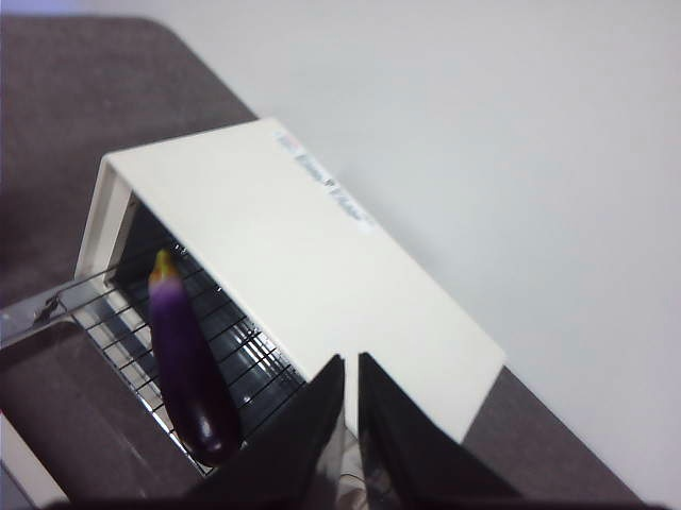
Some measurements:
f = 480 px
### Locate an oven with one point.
(287, 234)

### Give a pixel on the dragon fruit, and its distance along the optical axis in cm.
No dragon fruit in view, so I can't say.

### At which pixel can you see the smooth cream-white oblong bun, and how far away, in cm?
I can't find the smooth cream-white oblong bun in this picture.

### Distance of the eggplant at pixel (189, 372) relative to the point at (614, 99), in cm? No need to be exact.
56 centimeters

